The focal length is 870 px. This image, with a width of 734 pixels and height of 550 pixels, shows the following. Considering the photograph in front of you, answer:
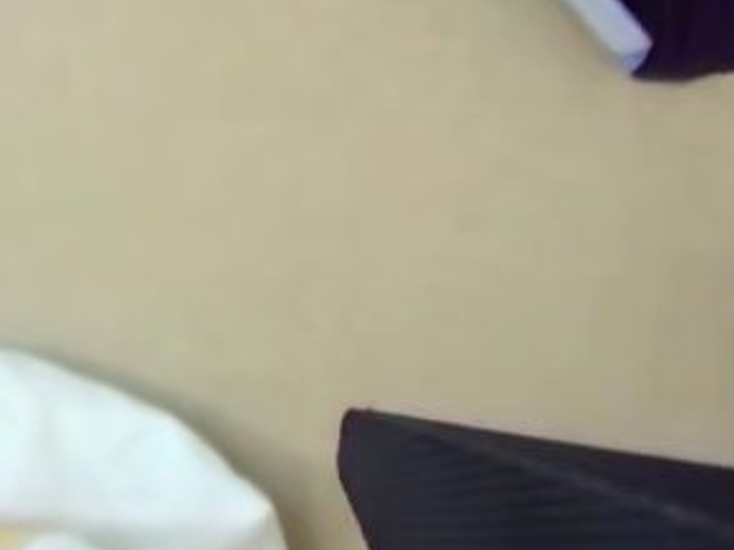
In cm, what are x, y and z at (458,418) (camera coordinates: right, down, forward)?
(2.9, 4.3, 26.2)

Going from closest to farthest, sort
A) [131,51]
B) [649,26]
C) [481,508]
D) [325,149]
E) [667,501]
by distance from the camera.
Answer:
[667,501]
[481,508]
[649,26]
[325,149]
[131,51]

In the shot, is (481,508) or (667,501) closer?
(667,501)

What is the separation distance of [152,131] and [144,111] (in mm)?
12

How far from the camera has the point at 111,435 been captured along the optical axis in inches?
10.13

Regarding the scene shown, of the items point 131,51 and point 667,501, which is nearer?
point 667,501

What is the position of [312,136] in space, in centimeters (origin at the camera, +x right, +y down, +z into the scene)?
(-1.9, -5.0, 31.2)

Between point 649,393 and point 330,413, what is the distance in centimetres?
10.0

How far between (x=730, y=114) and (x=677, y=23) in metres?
0.037

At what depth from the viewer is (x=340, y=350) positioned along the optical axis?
278mm

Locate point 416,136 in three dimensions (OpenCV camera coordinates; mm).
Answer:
(18, -48, 305)

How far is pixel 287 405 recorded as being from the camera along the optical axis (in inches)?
10.75

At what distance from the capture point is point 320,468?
0.262 m

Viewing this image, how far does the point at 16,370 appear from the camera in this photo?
276 millimetres

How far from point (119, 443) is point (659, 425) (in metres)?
0.166

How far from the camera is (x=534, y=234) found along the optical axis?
282 millimetres

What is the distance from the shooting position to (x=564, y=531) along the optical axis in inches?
2.85

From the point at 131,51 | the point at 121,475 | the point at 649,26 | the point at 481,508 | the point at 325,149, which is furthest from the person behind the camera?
the point at 131,51

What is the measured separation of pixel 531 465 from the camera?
7.8cm

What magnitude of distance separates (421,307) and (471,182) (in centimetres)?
4.7

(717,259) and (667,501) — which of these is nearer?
(667,501)

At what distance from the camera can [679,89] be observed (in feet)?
0.959

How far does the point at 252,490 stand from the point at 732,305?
0.159 m
